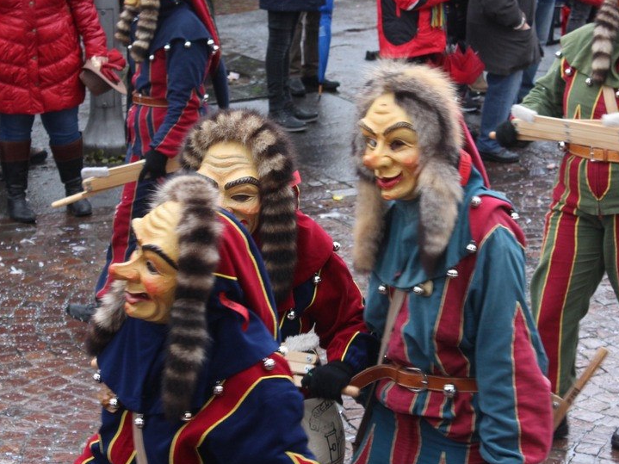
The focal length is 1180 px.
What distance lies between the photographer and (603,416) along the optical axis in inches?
217

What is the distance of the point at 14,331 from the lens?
6.42m

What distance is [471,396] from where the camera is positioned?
11.3 ft

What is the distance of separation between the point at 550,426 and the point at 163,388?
3.73ft

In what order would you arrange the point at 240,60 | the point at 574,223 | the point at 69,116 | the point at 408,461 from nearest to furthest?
the point at 408,461 → the point at 574,223 → the point at 69,116 → the point at 240,60

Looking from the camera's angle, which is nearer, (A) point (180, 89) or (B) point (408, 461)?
(B) point (408, 461)

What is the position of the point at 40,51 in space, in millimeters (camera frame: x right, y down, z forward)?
(-1770, -1188, 7758)

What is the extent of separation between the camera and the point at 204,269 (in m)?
2.96

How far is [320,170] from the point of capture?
8960mm

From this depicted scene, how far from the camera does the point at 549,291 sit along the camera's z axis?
5.14 m

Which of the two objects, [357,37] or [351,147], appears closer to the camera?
[351,147]

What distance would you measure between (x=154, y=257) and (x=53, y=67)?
5.10 metres

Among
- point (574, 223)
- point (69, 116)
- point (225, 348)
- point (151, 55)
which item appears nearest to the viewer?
point (225, 348)

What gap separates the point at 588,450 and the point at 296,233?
2.03 metres

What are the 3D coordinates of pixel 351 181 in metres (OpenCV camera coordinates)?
(0.31, -0.38, 8.76)

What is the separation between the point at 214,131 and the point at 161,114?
7.06 ft

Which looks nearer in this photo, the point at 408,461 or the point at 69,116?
the point at 408,461

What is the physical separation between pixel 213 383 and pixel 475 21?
648 centimetres

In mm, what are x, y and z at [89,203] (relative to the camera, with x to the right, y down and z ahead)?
(-1549, -200, 8321)

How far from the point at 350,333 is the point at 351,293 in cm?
17

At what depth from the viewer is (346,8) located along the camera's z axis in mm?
14216

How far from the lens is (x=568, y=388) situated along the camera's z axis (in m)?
5.26

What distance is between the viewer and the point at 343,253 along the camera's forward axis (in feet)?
24.1
